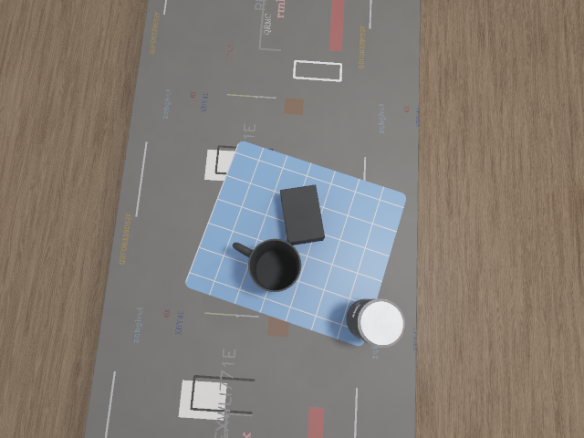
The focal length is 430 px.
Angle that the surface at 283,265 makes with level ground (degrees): 0 deg
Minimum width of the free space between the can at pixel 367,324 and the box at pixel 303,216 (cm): 11 cm
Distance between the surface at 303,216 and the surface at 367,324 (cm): 20 cm
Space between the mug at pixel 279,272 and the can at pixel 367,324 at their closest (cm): 10 cm
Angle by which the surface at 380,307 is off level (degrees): 0 deg
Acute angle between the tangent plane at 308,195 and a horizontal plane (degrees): 0 deg
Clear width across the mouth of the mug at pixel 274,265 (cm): 7 cm
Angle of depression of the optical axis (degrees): 79 deg
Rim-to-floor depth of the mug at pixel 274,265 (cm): 10 cm
